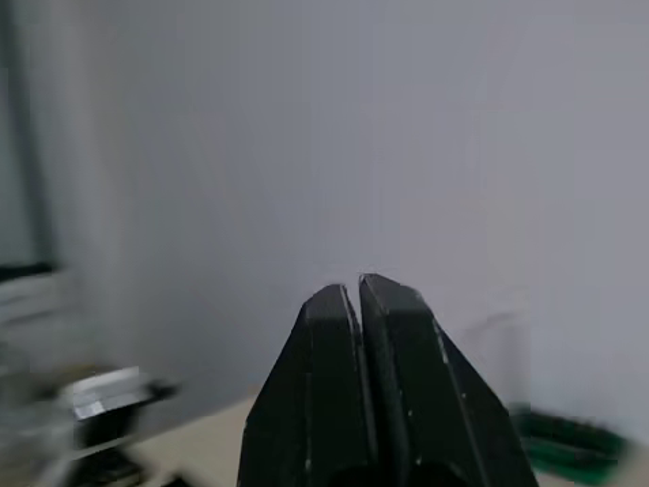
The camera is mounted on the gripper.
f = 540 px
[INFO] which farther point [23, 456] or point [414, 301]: point [23, 456]
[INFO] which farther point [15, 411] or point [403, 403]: point [15, 411]
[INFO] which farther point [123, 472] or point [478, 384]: point [123, 472]
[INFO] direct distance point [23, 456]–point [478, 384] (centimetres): 40.0
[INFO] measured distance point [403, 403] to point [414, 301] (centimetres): 2.1
